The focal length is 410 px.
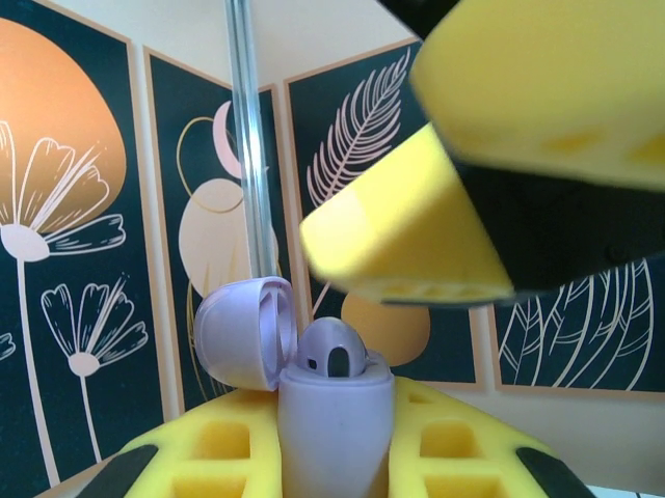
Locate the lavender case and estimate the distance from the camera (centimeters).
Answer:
(335, 425), 6.2 centimeters

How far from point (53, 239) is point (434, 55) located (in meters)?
0.596

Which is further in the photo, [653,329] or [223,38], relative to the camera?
[223,38]

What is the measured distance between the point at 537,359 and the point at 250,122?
27.73 inches

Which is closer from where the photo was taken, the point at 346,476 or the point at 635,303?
the point at 346,476

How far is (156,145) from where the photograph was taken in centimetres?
67.8

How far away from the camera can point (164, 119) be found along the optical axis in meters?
0.699

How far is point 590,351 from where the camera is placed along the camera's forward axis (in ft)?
2.054

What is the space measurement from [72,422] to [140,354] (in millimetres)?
124

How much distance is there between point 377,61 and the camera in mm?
757

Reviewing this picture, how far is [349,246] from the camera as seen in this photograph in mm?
102

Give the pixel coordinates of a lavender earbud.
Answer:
(330, 351)

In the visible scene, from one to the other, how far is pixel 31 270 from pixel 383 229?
54.1 cm

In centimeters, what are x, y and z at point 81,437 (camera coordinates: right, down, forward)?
(-32.2, 24.1, 52.7)

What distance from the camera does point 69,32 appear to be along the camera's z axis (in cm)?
56.3

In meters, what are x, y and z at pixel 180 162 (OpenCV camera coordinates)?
(-0.264, -0.157, 0.721)

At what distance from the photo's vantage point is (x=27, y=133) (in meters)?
0.503

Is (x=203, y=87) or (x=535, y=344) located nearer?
(x=535, y=344)

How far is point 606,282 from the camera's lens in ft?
2.012
